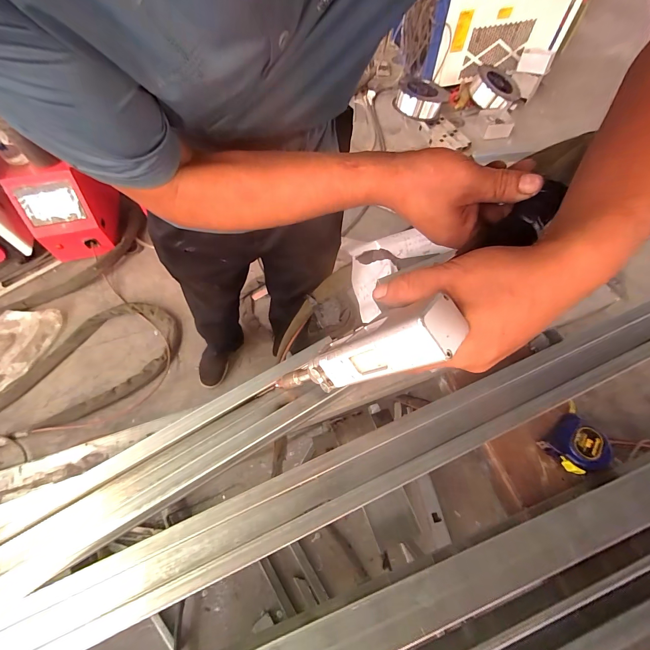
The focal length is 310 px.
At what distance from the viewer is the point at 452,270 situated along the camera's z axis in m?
0.208

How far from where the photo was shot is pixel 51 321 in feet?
4.454

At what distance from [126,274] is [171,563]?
1440 mm

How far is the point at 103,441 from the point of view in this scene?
0.494m

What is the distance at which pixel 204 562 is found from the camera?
1.129 ft

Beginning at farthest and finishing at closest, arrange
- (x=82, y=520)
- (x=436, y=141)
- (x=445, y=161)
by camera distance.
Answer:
1. (x=436, y=141)
2. (x=82, y=520)
3. (x=445, y=161)

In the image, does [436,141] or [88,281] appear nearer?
[88,281]

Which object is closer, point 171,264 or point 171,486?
point 171,486

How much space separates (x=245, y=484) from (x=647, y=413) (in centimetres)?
151.0

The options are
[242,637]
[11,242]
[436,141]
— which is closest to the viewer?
[242,637]

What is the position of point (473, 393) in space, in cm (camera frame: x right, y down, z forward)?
(20.4, 9.3, 42.8)

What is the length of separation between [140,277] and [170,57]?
4.792ft

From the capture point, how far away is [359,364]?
0.233 metres

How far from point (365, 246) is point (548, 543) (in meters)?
0.512

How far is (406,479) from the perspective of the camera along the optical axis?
0.372 meters

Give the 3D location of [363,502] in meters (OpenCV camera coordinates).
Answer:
(0.044, 0.203, 0.356)

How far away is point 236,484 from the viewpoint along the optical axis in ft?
3.397

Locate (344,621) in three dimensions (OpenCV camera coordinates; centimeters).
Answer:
(1.9, 30.3, 31.9)

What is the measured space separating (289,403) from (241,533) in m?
0.153

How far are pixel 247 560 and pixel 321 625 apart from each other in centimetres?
9.8

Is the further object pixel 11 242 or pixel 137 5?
pixel 11 242

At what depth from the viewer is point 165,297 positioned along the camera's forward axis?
54.33 inches

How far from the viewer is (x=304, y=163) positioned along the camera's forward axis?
291 millimetres
